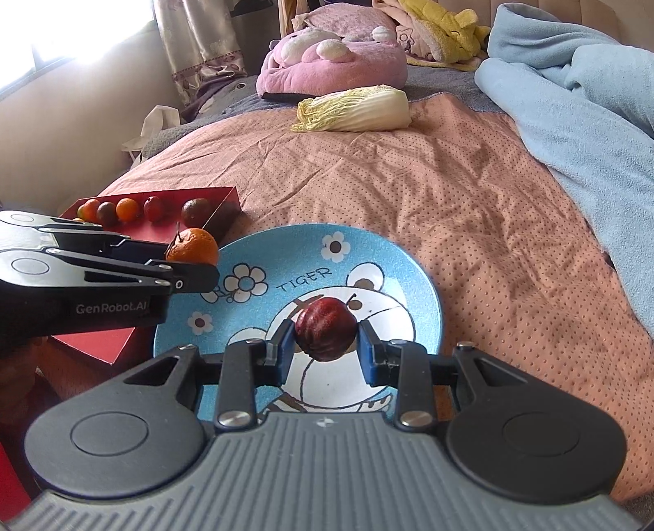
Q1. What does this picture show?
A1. A black gripper holds a dark reddish-brown round item over a blue cartoon plate on a bed, while another gripper holds an orange fruit near a red box of small round fruits, with a cabbage and blankets behind.

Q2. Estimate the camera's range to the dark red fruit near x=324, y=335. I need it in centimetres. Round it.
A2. 13

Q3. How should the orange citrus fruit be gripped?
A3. Gently, around its sides, without squeezing hard.

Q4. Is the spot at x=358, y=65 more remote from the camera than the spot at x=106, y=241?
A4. yes

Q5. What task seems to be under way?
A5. Moving fruit between a box and a plate.

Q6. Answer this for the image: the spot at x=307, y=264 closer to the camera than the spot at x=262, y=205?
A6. yes

